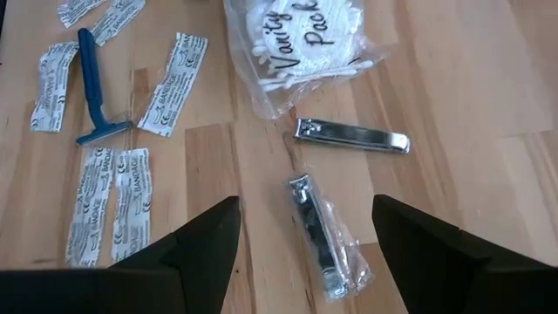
Measure the width of the bagged nail clipper at (347, 276) from the image. Answer: 27 mm.
Report the longest visible dimension of the bagged nail clipper at (347, 276). Answer: 79 mm.
The blue razor or the bagged nail clipper at (347, 276): which one is nearer the camera? Answer: The bagged nail clipper.
